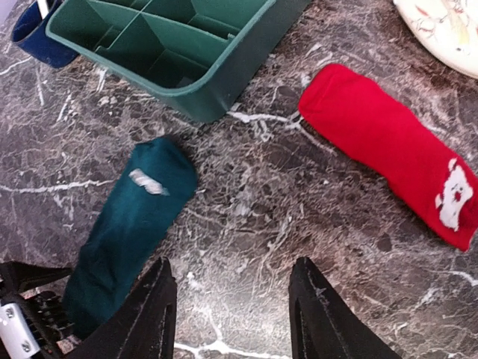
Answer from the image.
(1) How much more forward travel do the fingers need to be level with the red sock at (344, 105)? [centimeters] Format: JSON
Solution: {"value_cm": 16.2}
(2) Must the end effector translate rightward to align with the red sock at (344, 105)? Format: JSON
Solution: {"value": true}
